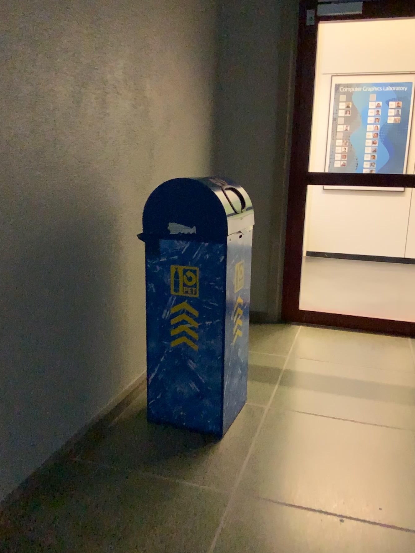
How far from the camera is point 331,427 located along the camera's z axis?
2.23m

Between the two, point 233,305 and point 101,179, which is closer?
point 101,179

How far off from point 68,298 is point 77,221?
30 centimetres

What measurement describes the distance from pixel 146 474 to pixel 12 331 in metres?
0.74

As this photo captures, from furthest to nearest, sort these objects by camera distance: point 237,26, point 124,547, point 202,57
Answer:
1. point 237,26
2. point 202,57
3. point 124,547

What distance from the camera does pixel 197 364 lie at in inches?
82.4

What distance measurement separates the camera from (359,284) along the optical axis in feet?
15.1

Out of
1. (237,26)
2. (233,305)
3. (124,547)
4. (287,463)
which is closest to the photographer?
(124,547)

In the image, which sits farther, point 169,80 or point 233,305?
point 169,80

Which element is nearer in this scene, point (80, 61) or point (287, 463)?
point (80, 61)

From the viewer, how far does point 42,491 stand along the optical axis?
176 cm

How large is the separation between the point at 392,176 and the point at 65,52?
2397 mm

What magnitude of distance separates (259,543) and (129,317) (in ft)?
3.79

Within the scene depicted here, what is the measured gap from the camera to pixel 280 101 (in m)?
3.39

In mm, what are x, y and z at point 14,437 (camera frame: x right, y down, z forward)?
(-639, 533, 1654)

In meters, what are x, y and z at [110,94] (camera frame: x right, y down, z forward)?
(-0.40, -0.75, 2.06)

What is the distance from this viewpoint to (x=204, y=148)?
341cm

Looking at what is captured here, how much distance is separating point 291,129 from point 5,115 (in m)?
2.33

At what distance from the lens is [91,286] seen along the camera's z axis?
208 centimetres

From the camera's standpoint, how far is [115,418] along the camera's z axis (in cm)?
225

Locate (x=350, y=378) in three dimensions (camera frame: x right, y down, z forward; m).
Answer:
(0.79, 0.56, 2.74)

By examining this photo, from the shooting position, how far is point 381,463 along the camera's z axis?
198 cm

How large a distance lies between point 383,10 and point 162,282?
2368mm
